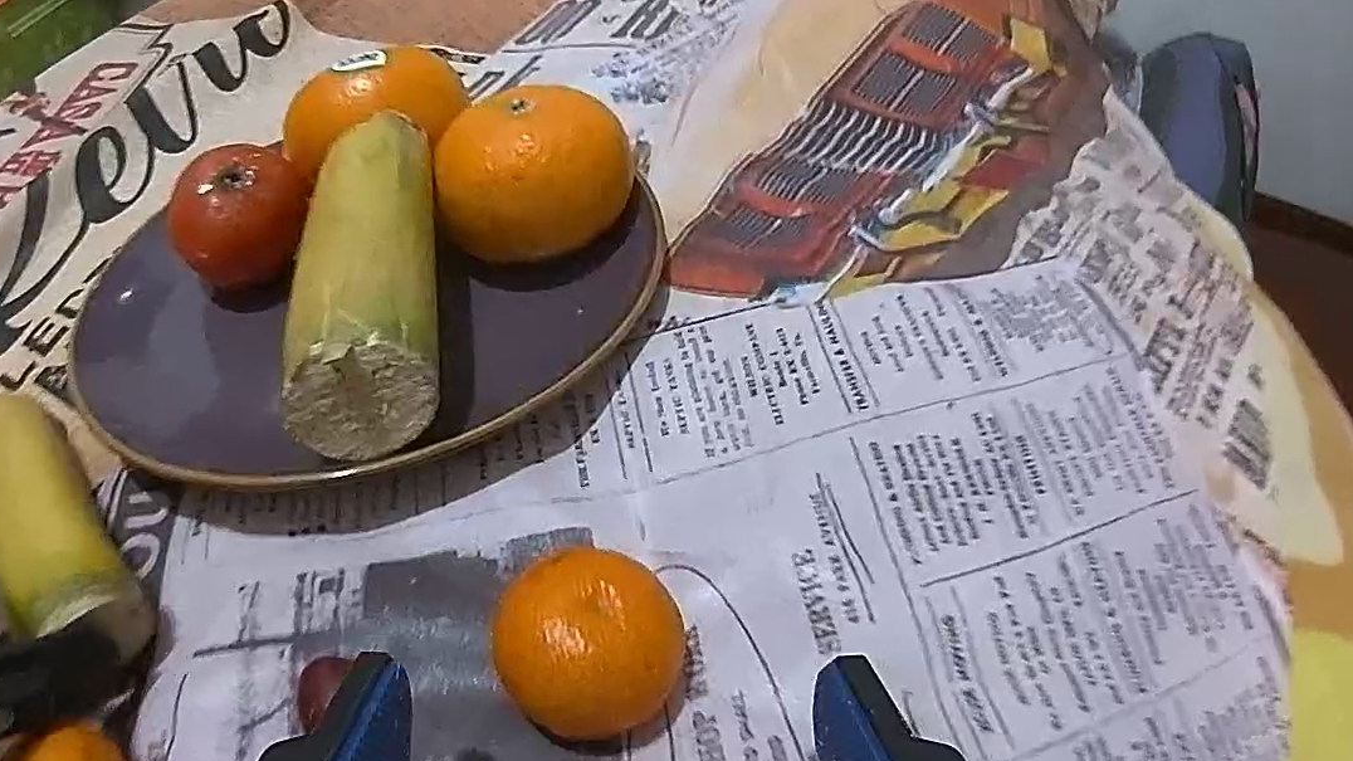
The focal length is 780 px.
Which side of the image has the plate @ [172, 366] in it, left or right?
left

If a robot that mixes up left and right were told to grab the one on the right in this view, which of the small orange @ [584, 633] or the red fruit @ [242, 201] would it grab?
the red fruit

Which side of the red fruit @ [242, 201], left or right in the camera view, faces away from the small orange @ [584, 633]?
left

